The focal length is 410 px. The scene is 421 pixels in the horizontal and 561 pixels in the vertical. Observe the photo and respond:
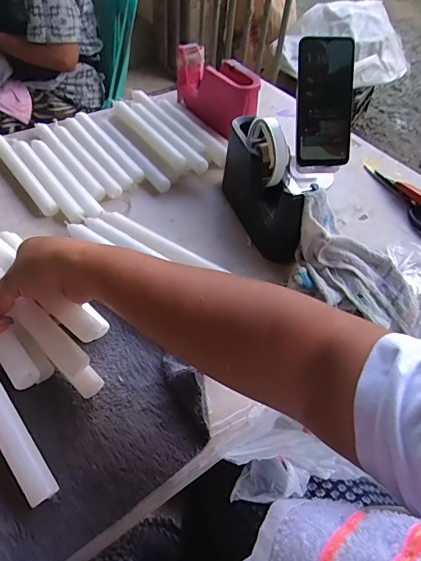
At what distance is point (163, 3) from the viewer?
7.160 feet

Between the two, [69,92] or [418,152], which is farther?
[418,152]

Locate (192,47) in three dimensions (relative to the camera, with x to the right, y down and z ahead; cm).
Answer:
(-3.1, -39.7, 69.7)

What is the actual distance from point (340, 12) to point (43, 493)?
7.629ft

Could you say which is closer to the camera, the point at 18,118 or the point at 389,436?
the point at 389,436

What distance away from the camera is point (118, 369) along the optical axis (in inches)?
15.87

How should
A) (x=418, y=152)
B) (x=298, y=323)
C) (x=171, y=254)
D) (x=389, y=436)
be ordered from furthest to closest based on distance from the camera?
(x=418, y=152), (x=171, y=254), (x=298, y=323), (x=389, y=436)

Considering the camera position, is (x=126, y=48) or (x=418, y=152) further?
(x=418, y=152)

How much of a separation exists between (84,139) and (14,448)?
478mm

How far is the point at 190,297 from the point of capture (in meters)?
0.30

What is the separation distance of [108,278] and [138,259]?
0.03 metres

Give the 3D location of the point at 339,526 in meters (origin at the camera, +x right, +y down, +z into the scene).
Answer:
(0.066, 0.125, 0.208)

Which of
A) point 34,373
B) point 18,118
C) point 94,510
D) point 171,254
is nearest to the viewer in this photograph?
point 94,510

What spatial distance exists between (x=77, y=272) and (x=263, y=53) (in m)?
1.87

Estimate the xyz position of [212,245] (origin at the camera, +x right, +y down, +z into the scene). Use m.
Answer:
(0.002, -0.046, 0.531)

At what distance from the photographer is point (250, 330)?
28.0cm

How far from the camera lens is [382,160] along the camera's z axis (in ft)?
2.28

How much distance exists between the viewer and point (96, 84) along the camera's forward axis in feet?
3.85

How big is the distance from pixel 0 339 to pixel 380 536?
33.4 cm

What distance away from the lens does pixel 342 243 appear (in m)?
0.49

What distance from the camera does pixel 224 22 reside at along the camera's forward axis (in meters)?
1.90

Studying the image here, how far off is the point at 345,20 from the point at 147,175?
181.9 centimetres

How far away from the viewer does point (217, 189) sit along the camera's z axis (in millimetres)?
620
